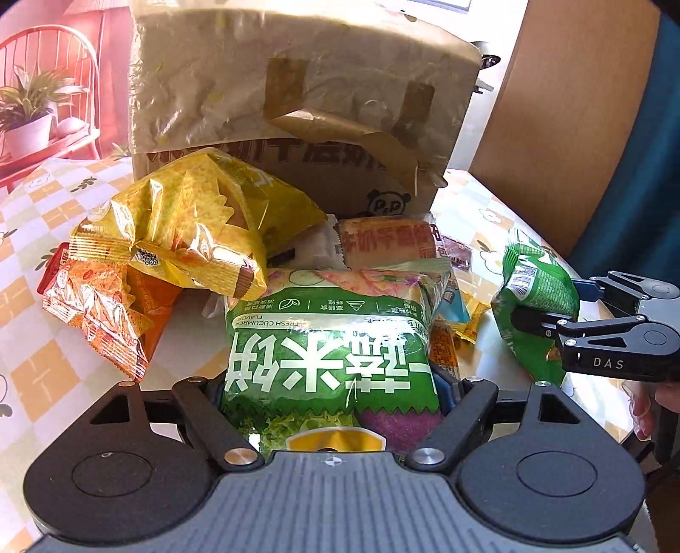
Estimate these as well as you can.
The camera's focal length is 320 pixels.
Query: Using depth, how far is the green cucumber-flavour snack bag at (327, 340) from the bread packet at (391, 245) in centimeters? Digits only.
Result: 12.9
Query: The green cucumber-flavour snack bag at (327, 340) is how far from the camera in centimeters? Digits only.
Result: 10.4
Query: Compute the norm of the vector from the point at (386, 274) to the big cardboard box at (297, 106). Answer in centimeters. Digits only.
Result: 15.0
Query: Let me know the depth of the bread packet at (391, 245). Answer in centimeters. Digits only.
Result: 21.6
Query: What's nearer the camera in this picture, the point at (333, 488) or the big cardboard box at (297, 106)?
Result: point at (333, 488)
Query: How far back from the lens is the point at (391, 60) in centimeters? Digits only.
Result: 18.9
